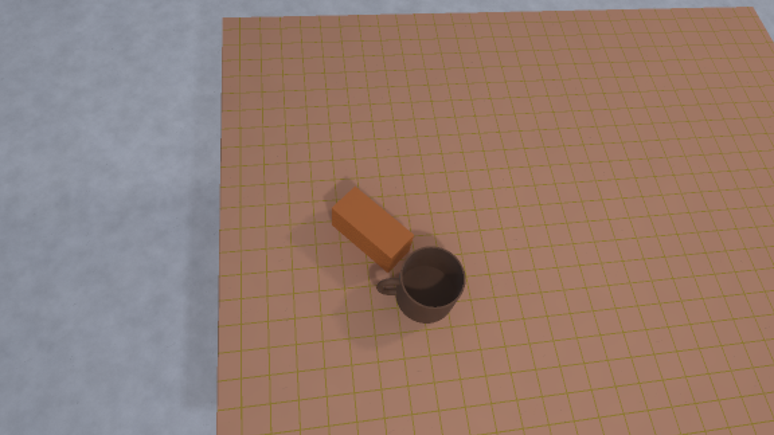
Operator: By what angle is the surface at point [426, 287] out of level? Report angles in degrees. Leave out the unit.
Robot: 0
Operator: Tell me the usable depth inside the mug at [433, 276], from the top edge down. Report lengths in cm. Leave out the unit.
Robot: 6.9
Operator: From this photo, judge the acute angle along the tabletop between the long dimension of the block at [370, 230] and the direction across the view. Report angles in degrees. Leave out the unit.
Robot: 41
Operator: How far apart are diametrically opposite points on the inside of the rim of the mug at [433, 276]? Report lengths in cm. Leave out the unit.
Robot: 8.4
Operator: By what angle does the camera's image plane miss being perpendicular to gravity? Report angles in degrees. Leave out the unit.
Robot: 26
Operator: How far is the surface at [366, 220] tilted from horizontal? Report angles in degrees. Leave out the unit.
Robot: 0
